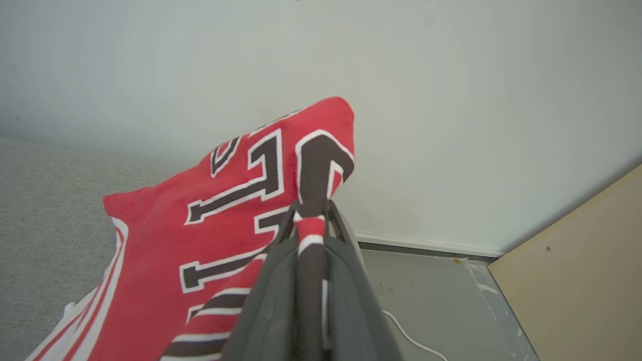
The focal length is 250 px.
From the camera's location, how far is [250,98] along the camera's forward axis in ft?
1.331

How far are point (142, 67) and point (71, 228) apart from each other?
0.849 ft

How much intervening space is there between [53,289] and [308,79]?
0.379 m

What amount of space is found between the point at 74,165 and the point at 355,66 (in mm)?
388

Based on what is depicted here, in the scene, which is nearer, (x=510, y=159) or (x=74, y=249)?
(x=74, y=249)

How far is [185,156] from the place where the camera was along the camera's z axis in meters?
0.456

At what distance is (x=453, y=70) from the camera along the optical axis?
0.409 metres

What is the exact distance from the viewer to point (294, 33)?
0.358 metres

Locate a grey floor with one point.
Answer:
(431, 295)

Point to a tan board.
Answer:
[581,260]

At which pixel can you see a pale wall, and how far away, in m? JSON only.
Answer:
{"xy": [450, 100], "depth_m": 0.441}

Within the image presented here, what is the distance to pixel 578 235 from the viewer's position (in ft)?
2.007

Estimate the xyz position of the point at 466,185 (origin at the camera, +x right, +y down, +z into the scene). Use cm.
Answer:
(34.3, 1.0, 57.6)

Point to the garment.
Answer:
[210,215]

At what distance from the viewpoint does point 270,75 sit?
38.8 cm

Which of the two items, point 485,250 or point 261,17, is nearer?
point 261,17

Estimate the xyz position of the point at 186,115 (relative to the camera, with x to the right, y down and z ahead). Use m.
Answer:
(-0.221, -0.107, 0.411)

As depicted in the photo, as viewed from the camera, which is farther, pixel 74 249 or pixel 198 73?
pixel 198 73

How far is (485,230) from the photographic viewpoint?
703 mm

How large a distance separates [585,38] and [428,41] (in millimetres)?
266

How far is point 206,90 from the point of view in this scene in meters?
0.391
